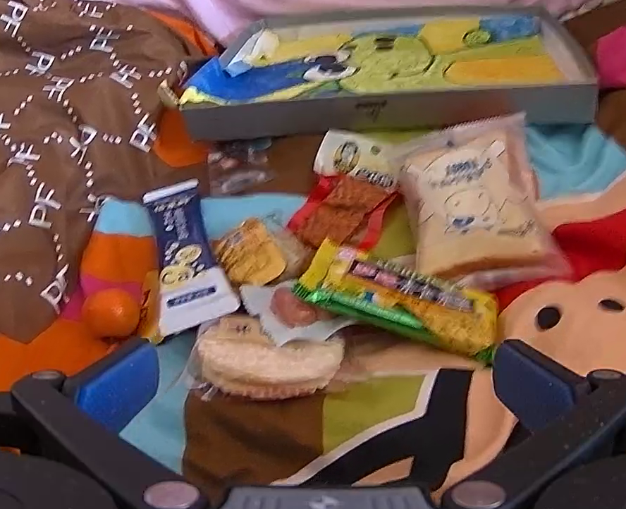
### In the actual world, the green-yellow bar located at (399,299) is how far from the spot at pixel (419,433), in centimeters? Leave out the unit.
7.4

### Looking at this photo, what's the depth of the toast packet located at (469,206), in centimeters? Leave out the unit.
31.7

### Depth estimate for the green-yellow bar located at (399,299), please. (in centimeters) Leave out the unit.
26.4

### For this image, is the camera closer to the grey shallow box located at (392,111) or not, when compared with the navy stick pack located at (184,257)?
Nope.

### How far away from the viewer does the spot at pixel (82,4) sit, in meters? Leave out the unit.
0.523

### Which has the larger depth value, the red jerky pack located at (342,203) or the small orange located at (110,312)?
red jerky pack

